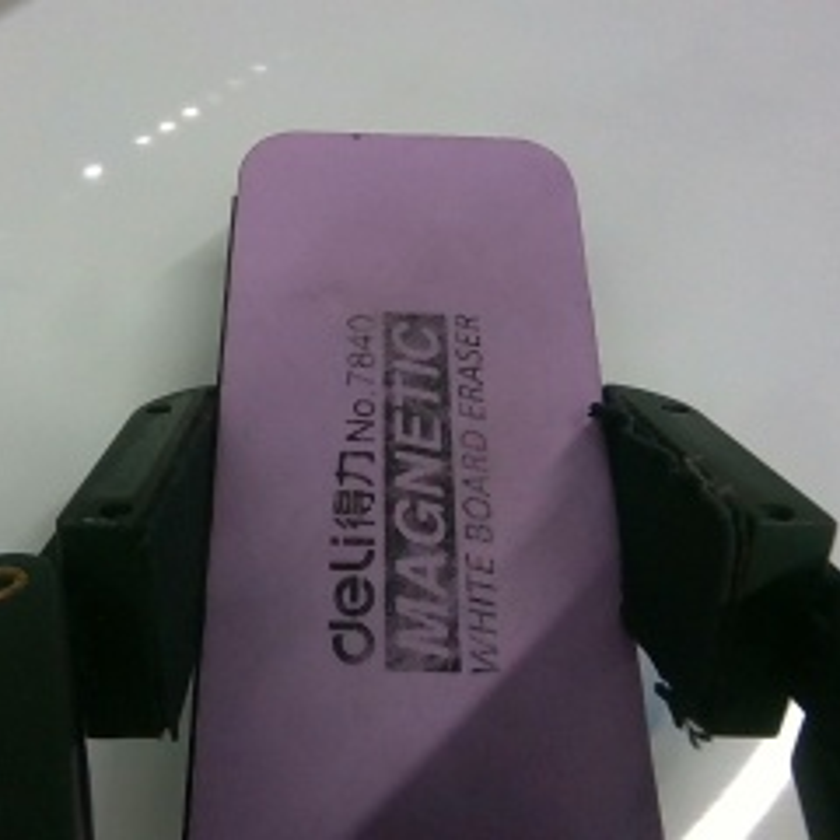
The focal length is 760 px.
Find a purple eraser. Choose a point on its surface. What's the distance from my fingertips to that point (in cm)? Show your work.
Where the fingertips would meet: at (400, 471), depth: about 11.4 cm
Purple eraser: at (421, 708), depth: about 7.7 cm
Forward = object depth - fingertip depth = 7.7 - 11.4 = -3.7 cm
Right of the fingertips: about -0.1 cm
Down from the fingertips: about 2.2 cm
Straight-line distance = sqrt(forward^2 + right^2 + down^2) = sqrt((-3.7)^2 + (-0.1)^2 + 2.2^2) = 4.3 cm
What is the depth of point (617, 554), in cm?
8.4
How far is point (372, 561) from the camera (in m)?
0.082
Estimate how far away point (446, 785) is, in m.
0.074
